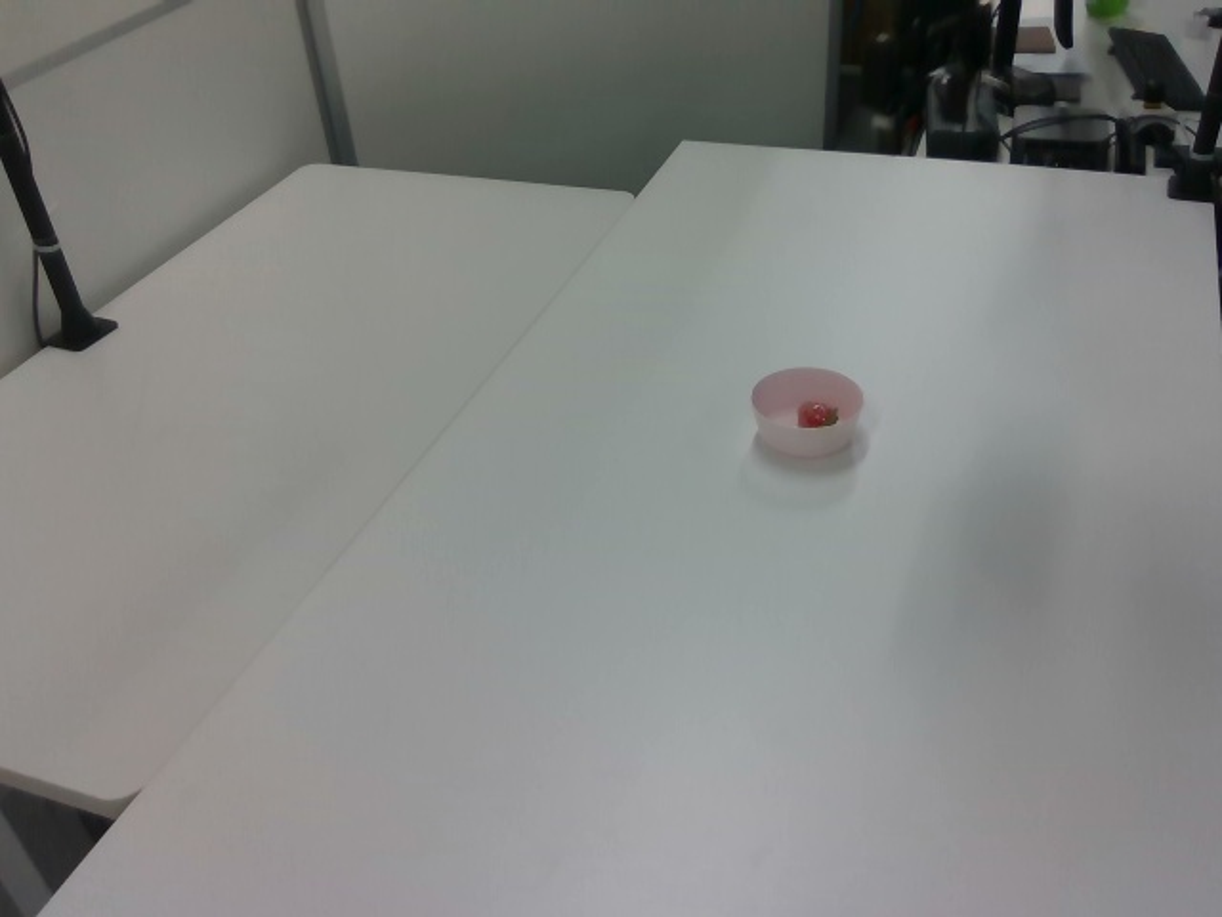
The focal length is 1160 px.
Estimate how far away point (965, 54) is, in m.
1.002
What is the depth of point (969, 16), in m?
0.993
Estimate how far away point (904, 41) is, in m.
0.961
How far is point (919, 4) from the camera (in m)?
0.944
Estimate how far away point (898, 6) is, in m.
0.960
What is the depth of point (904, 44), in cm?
96.3
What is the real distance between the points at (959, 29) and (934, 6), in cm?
5.2
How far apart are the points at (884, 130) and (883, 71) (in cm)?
5.8
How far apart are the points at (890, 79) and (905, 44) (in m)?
0.034
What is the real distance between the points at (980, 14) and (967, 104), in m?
0.076
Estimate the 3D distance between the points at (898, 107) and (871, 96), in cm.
2.5
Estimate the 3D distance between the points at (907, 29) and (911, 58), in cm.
2.4
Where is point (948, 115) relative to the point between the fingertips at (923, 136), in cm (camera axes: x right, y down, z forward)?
2.9, -2.5, 2.2
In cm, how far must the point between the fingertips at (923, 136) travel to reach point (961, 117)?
4.5
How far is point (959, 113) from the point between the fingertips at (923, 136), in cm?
4.5
